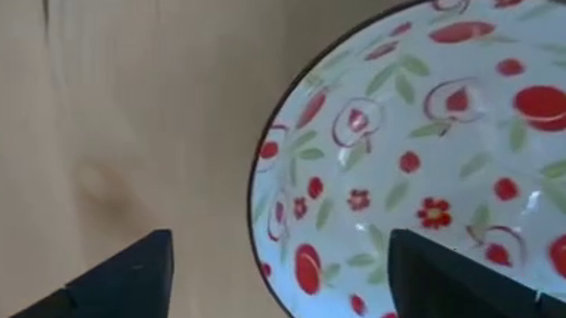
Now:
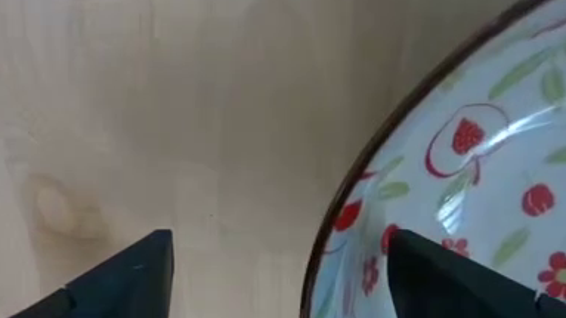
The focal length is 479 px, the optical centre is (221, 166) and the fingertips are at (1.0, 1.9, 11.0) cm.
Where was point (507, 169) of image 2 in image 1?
[387, 142]
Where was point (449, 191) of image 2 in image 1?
[352, 156]
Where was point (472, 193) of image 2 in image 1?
[367, 158]
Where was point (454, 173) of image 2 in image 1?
[353, 145]
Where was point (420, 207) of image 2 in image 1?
[333, 166]
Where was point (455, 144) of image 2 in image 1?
[350, 125]
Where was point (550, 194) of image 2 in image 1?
[416, 158]
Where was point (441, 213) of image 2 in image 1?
[348, 171]
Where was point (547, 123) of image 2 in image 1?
[406, 111]
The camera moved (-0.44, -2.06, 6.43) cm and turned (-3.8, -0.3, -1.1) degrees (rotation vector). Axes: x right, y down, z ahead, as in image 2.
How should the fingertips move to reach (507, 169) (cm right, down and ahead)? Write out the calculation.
Same point in image 1: (387, 142)
Lens distortion: small
With the camera's turn undone = (387, 142) rotated by (3.8, 0.3, 1.1) degrees = (391, 113)
Disparity in x = 391 − 507 = -116 px
Pixels from centre = 391 − 221 = 170 px
Depth = (focal length × move right − pixels from centre × move ahead) / disparity = (479 × (-0.44) − 170 × 6.43) / (-116) = (-210.76 − 1093.1) / (-116) = -1303.86 / (-116) = 11.2 cm
Right of the camera = (x − centre x) × depth / focal length = (507 − 221) × 11.2 / 479 = 6.7 cm
Down from the camera = (y − centre y) × depth / focal length = (169 − 166) × 11.2 / 479 = 0.1 cm
Offset = (right, down, depth) − fingertips = (6.7, 0.1, 11.2) − (1.0, 1.9, 11.0) = (5.7, -1.8, 0.2) cm
Would the fingertips close on that exact spot? no
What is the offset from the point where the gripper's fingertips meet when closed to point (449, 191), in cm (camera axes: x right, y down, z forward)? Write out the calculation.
Same point in image 1: (352, 156)
Lens distortion: small
With the camera's turn undone = (352, 156) rotated by (3.8, 0.3, 1.1) degrees = (356, 127)
Disparity in x = 356 − 449 = -93 px
Pixels from centre = 356 − 221 = 135 px
Depth = (focal length × move right − pixels from centre × move ahead) / disparity = (479 × (-0.44) − 135 × 6.43) / (-93) = (-210.76 − 868.05) / (-93) = -1078.81 / (-93) = 11.6 cm
Right of the camera = (x − centre x) × depth / focal length = (449 − 221) × 11.6 / 479 = 5.5 cm
Down from the camera = (y − centre y) × depth / focal length = (191 − 166) × 11.6 / 479 = 0.6 cm
Offset = (right, down, depth) − fingertips = (5.5, 0.6, 11.6) − (1.0, 1.9, 11.0) = (4.5, -1.3, 0.6) cm
Would the fingertips close on that exact spot? maybe
